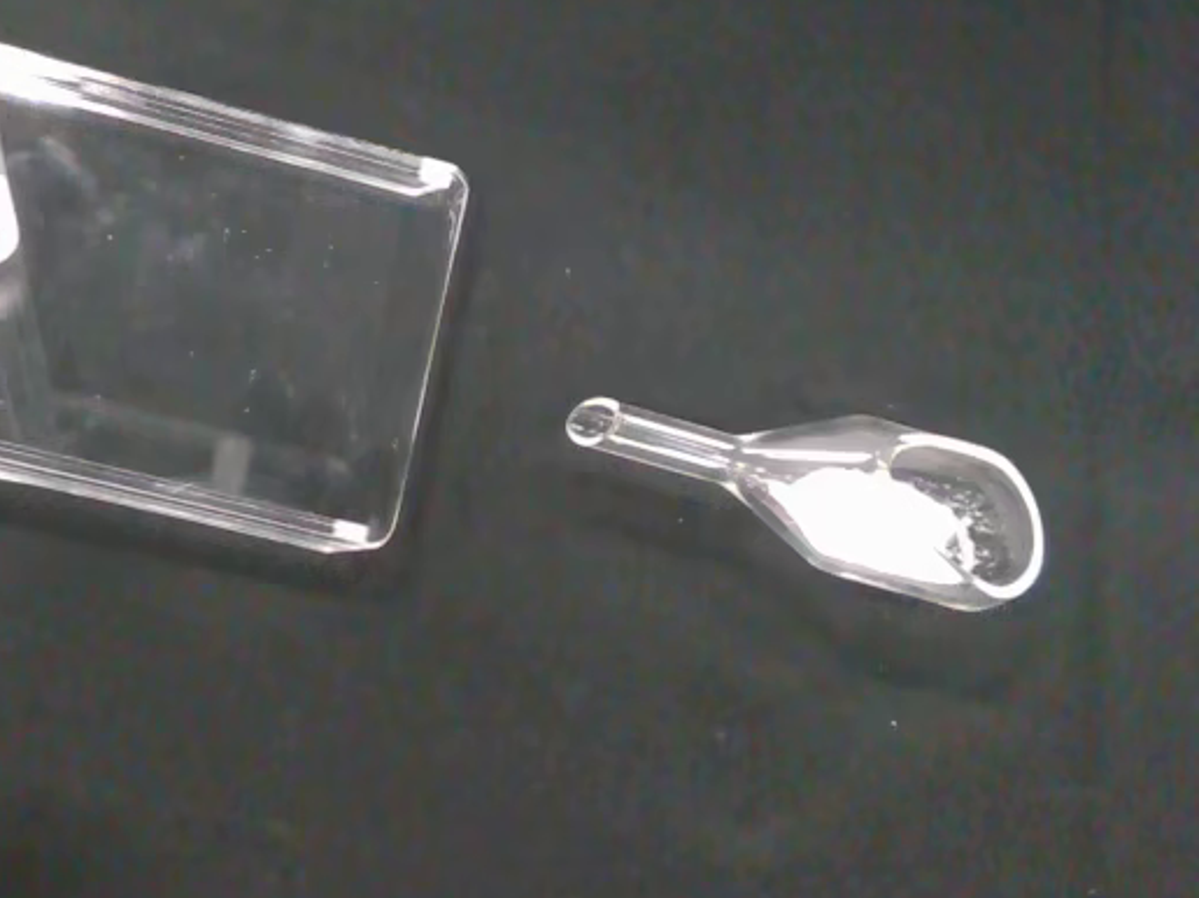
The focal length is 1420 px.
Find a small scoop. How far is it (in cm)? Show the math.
Location: (897, 508)
Edge pixels: (571, 416), (1042, 548)
Span in the image = √((1042 − 571)² + (548 − 416)²) = 489 px
Real span ≈ 10.5 cm
Distance = focal length × real span / span in the image = 1420 × 10.5 / 489 = 30.5 cm
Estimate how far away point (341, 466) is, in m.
0.303
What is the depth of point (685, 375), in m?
0.328
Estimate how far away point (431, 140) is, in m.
0.340
